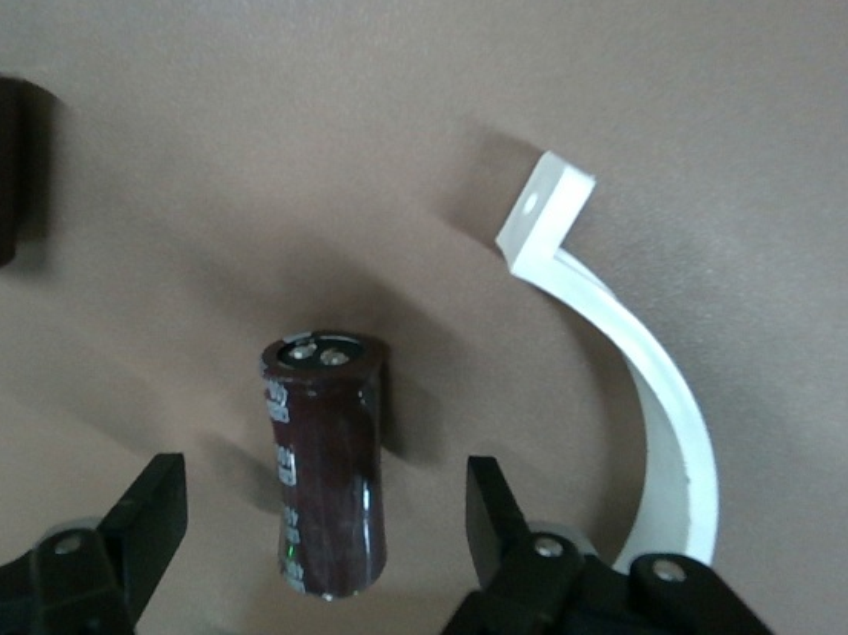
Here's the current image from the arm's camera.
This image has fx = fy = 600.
Before I go further, how long is the dark brown electrolytic capacitor at (321, 375) (millimeters)? A rough figure will do.
~65 mm.
Looking at the dark brown electrolytic capacitor at (321, 375), how wide is it (millimeters)? A rough figure will do.
~24 mm.
How far from the camera would you say the dark brown electrolytic capacitor at (321, 375) is (millimeters)? A rough figure will do.
~135 mm.
